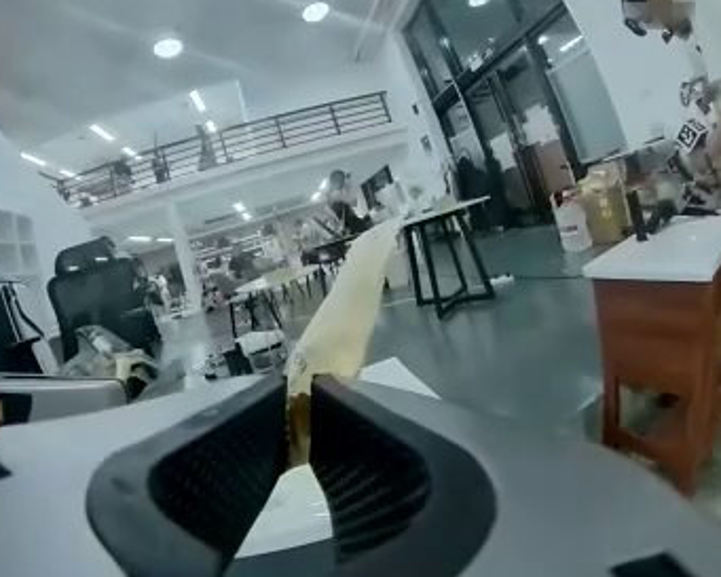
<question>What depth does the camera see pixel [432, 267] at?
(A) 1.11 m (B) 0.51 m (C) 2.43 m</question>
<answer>(C)</answer>
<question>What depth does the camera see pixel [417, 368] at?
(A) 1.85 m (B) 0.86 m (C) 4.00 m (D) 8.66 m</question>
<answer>(A)</answer>
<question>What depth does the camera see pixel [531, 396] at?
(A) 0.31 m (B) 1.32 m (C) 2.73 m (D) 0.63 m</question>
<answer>(B)</answer>
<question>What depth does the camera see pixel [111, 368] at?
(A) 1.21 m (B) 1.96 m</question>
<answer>(A)</answer>
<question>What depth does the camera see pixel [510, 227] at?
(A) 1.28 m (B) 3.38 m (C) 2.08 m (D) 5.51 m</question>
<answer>(D)</answer>
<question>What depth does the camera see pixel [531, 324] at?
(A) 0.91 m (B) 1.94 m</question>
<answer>(B)</answer>
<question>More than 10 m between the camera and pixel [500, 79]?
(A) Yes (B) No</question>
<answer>(B)</answer>
